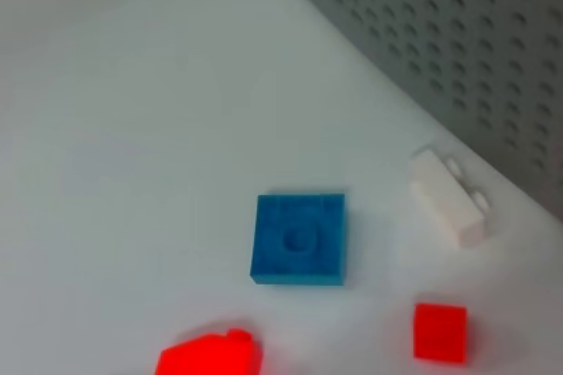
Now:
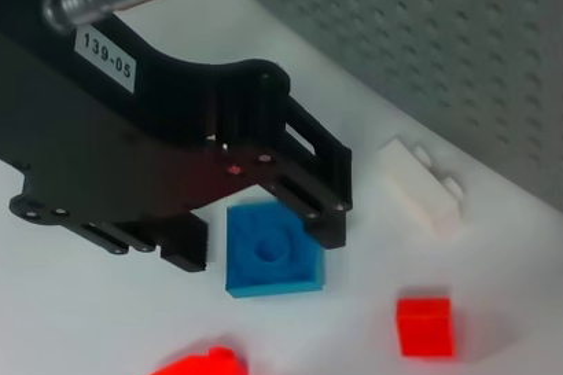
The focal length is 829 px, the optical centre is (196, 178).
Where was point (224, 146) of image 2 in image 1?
moved
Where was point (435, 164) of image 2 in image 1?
[466, 177]
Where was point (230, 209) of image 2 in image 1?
[261, 197]
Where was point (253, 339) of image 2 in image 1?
[270, 325]
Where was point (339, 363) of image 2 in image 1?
[352, 357]
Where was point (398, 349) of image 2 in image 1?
[411, 350]
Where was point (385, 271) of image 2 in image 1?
[405, 274]
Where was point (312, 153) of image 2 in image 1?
moved
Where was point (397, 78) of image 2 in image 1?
[440, 92]
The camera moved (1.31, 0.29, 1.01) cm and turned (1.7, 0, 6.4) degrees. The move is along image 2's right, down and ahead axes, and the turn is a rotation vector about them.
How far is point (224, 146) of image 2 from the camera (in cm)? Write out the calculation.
In image 1: it moved, so can't triangulate
Estimated depth ≈ 20.4 cm
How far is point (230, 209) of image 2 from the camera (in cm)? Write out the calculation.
In image 1: (261, 197)
Lens distortion: small
Corrected for the turn = (261, 197) rotated by (-1.7, 0, -6.4) degrees = (264, 214)
Parallax in x = 264 - 230 = 34 px
Pixels from centre = 264 - 196 = 68 px
Depth = (focal length * move right - pixels from centre * move ahead) / parallax = (829 * 1.31 - 68 * 1.01) / 34 = (1085.99 - 68.68) / 34 = 1017.31 / 34 = 29.9 cm
